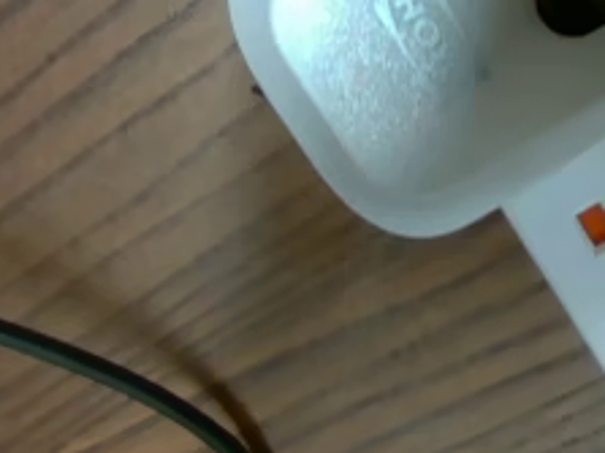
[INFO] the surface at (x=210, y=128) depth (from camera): 0.186 metres.
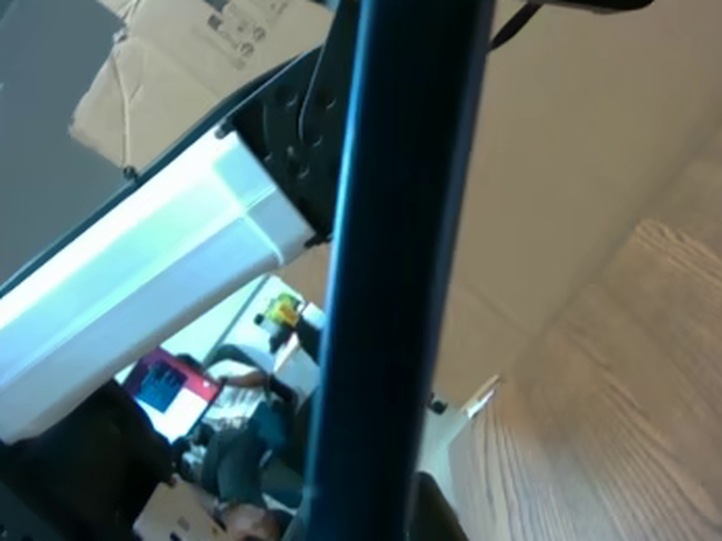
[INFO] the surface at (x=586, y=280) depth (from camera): 0.883 metres.
